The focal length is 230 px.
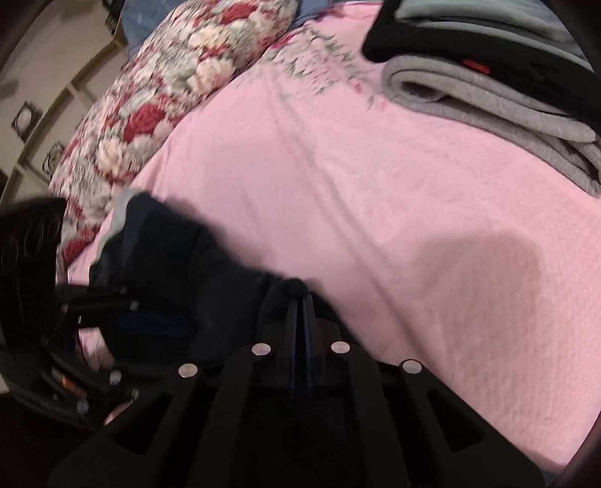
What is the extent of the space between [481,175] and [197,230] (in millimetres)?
214

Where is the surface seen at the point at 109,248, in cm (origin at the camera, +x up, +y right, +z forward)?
(-0.4, -18.1, 16.8)

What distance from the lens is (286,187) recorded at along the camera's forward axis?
178 mm

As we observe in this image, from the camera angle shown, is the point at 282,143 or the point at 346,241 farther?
the point at 282,143

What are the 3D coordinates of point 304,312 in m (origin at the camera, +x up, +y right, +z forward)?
(-0.030, 0.003, 0.099)

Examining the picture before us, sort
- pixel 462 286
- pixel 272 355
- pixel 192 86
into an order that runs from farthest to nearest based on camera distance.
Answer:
pixel 192 86, pixel 462 286, pixel 272 355

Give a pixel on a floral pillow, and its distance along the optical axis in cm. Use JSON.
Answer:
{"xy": [157, 101], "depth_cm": 27.4}

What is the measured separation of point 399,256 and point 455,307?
0.04 metres

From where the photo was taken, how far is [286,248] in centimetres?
15.7

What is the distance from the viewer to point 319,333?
83 mm

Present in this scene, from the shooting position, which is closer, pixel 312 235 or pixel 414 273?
pixel 414 273

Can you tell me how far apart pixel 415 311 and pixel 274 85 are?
1.016 feet

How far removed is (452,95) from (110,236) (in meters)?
0.33

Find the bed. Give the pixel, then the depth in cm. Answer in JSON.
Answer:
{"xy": [375, 210], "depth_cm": 14.1}

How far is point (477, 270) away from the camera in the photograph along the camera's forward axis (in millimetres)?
101

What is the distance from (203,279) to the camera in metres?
0.14

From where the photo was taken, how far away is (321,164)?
17.3 centimetres

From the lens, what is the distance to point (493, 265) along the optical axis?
9.8cm

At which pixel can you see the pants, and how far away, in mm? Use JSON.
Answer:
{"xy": [176, 259], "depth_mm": 158}

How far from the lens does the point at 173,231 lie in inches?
6.43
